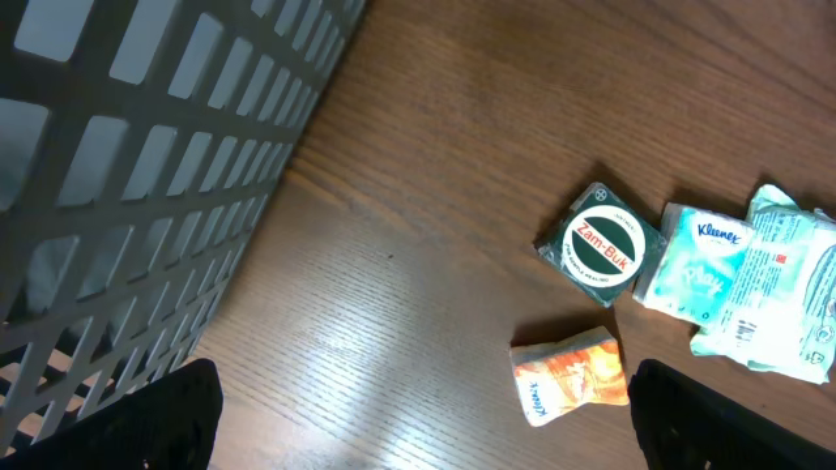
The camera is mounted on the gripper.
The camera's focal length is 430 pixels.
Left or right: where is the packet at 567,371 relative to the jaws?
right
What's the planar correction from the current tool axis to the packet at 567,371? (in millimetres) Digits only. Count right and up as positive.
[100, -138]
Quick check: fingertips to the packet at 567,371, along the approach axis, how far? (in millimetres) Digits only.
148
